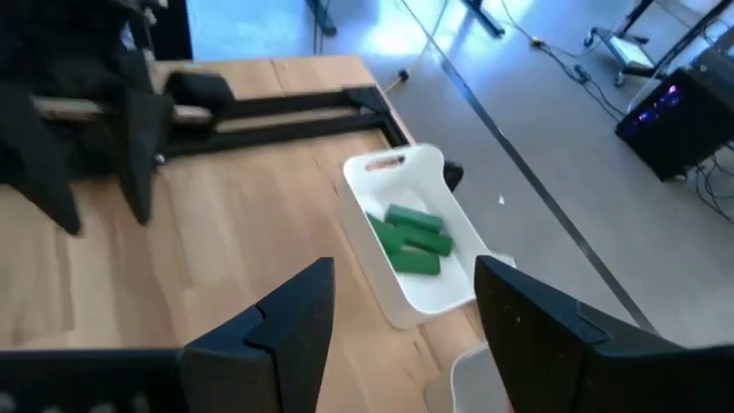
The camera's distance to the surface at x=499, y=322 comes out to 8.9 centimeters.
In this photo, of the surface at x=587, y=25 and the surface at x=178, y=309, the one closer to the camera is the surface at x=178, y=309.
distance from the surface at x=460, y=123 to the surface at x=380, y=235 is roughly 172.9 centimeters
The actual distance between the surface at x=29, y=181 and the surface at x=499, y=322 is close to 22.4 centimeters.
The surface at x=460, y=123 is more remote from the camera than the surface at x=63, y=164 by 183.8 centimeters.
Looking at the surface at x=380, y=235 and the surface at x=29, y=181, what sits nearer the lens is the surface at x=29, y=181.
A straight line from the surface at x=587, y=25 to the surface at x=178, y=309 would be 406.8 centimeters long.
